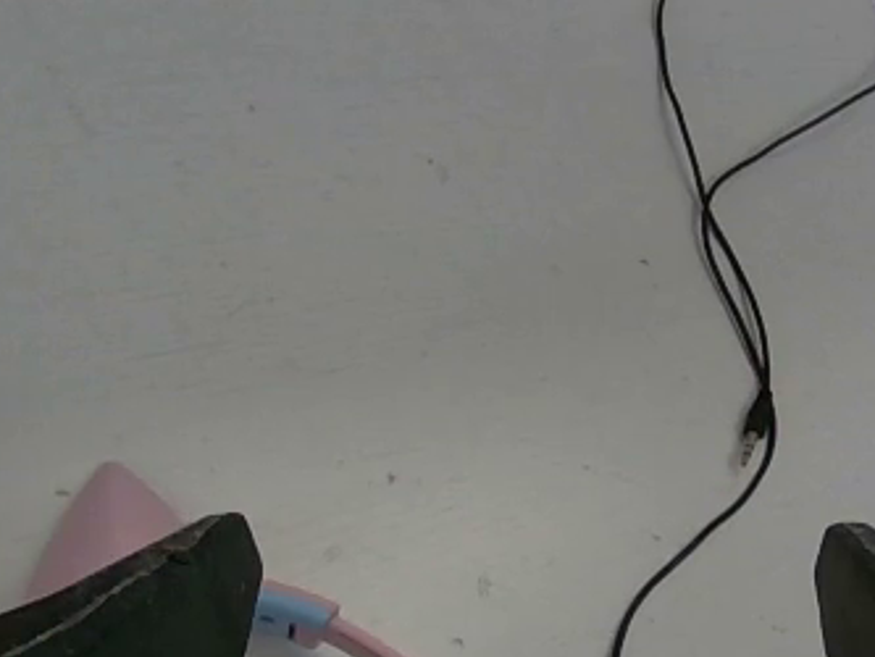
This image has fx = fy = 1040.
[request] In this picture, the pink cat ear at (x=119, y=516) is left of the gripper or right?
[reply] left
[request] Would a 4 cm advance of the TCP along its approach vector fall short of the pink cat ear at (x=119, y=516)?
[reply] yes
